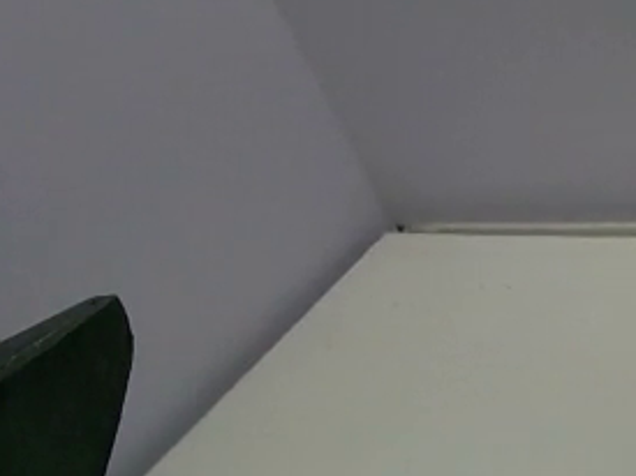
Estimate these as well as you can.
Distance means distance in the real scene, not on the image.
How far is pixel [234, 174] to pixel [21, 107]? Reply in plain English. Between pixel [234, 174] and pixel [21, 107], the distance is 9.9 in.
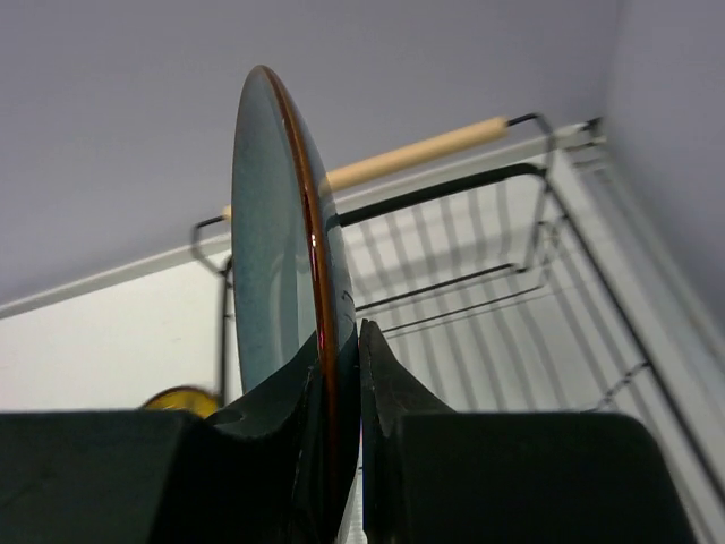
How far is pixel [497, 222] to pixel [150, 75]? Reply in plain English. Between pixel [497, 222] and pixel [150, 75], the distance is 16.4 in.
